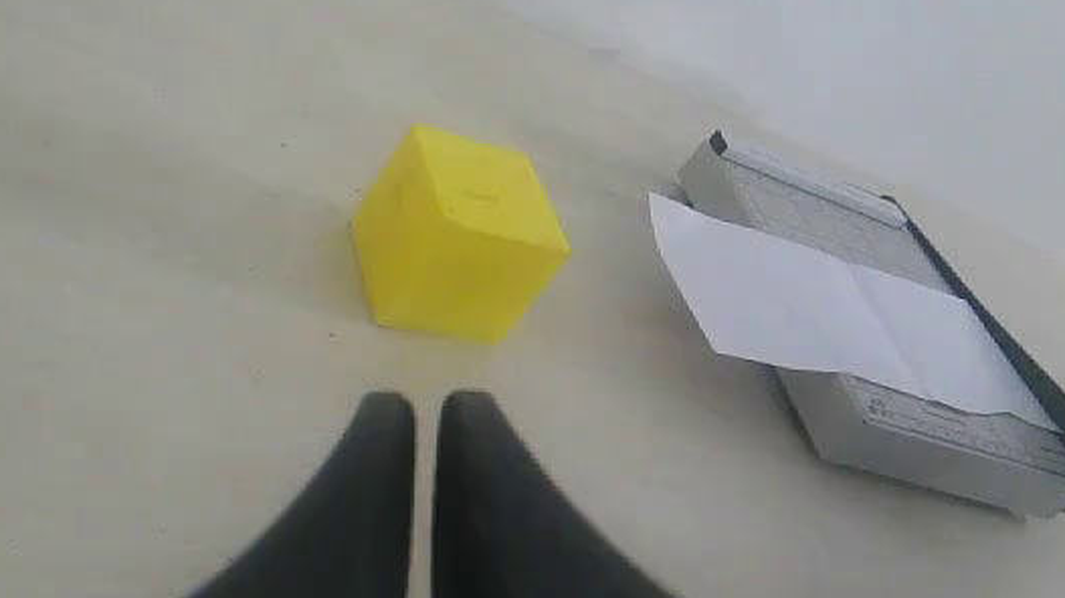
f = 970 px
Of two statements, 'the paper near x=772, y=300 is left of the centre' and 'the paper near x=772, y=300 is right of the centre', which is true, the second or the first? The second.
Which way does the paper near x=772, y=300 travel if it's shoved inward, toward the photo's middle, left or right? Left.
